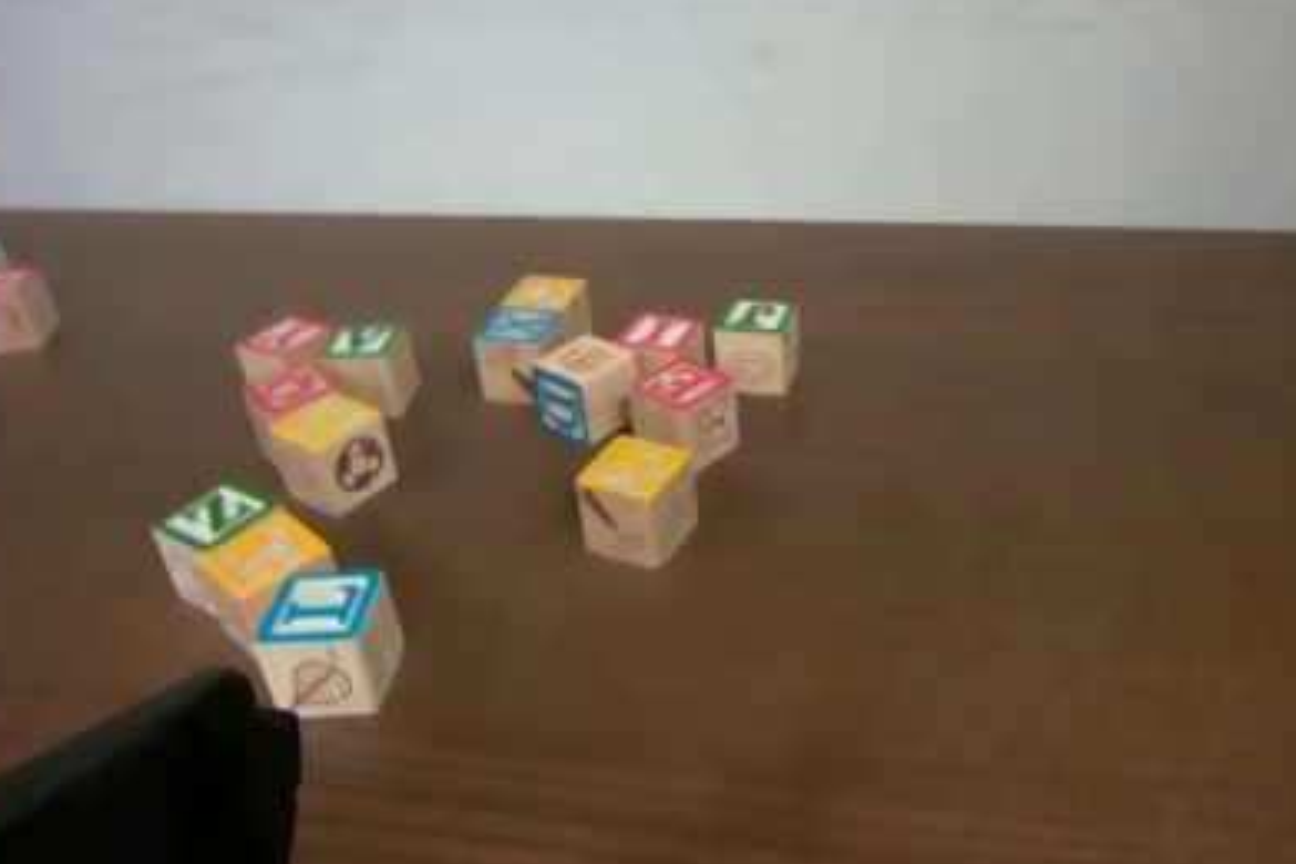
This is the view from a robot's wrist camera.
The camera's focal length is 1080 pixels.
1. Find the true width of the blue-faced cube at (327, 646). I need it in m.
0.042
